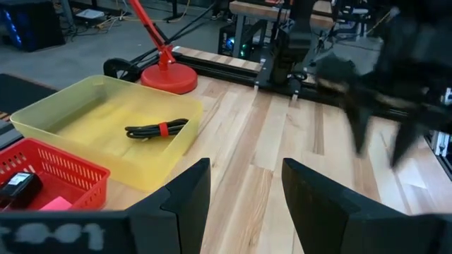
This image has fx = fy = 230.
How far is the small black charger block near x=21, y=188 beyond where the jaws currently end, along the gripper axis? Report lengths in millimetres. 149 mm
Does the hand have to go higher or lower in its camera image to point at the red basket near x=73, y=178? down
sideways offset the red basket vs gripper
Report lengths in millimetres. left 233 mm
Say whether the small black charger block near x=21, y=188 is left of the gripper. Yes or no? yes
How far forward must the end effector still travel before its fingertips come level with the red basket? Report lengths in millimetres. 184 mm
